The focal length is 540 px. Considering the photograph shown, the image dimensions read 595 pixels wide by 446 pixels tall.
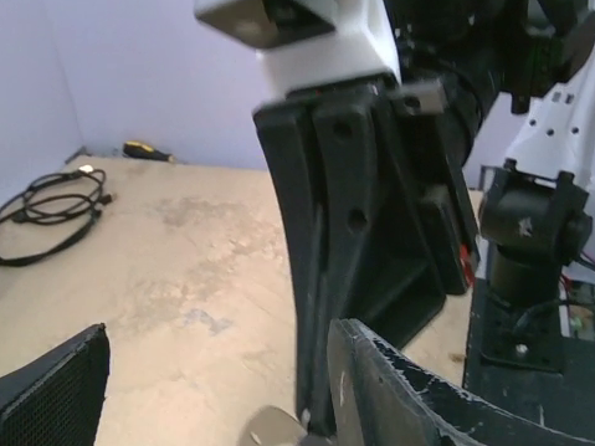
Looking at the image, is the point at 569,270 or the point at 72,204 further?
the point at 72,204

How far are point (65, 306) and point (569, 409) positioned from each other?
1.718ft

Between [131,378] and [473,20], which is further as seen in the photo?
[131,378]

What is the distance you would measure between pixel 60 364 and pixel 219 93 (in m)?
0.822

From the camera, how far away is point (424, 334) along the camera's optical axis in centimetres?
53.9

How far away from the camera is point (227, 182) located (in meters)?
0.843

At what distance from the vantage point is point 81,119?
100.9 cm

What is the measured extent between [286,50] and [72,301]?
0.509 meters

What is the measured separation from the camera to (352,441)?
12.2 cm

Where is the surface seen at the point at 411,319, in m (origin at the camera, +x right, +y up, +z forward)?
(0.048, -0.041, 0.229)

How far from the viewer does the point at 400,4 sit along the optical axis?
0.242 meters

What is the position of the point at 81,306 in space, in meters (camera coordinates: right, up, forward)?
(-0.254, -0.097, 0.604)

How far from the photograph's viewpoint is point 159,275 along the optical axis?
0.646 metres

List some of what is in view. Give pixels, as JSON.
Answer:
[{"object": "flat silver keyring", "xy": [262, 430]}]

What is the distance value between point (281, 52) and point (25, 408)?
6.45 inches

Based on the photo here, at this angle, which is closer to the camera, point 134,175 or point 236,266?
point 236,266

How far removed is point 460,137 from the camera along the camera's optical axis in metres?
0.246

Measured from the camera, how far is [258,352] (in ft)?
1.736
